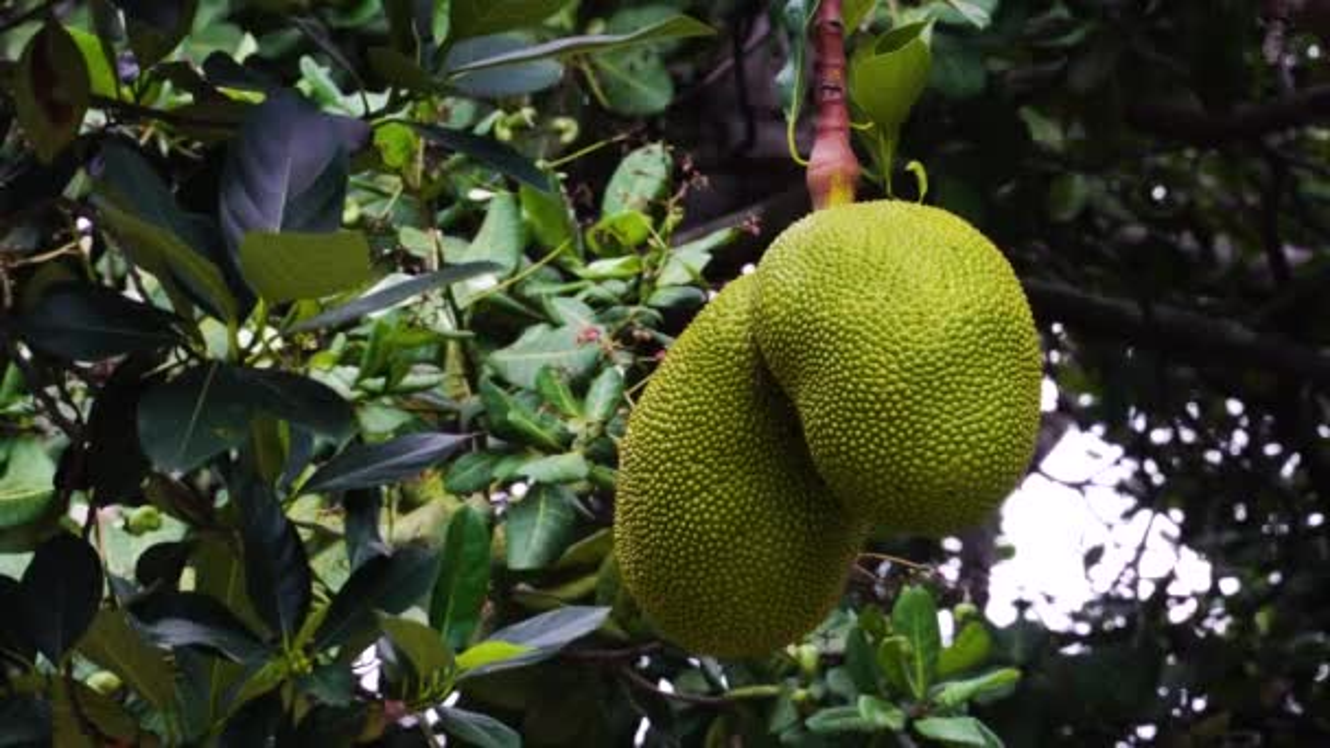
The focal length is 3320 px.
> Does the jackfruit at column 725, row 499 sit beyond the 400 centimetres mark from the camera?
No.
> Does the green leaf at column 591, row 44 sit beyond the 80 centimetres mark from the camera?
Yes.
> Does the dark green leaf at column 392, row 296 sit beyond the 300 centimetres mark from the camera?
No.
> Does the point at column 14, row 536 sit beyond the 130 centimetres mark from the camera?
Yes.
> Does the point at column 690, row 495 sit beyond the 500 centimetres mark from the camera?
No.
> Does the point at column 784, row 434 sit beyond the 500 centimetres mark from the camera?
No.
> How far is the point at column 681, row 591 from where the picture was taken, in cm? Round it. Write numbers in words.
Two hundred eleven centimetres.
